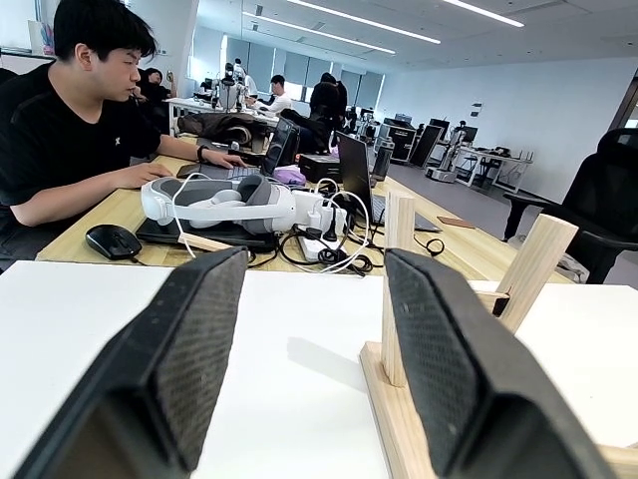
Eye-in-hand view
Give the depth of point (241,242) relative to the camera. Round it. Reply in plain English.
The depth is 60cm.
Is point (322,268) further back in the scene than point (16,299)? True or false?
true
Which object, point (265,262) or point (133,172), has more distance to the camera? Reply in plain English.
Point (133,172) sits farther back.
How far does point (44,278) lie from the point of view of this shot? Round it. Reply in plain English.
It's about 42cm away.
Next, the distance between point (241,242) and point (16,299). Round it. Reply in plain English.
Around 33cm.
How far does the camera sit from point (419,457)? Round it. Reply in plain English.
Somewhere near 27cm.
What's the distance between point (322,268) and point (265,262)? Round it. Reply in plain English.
They're about 11cm apart.
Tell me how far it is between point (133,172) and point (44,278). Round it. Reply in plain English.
About 48cm, straight-line.
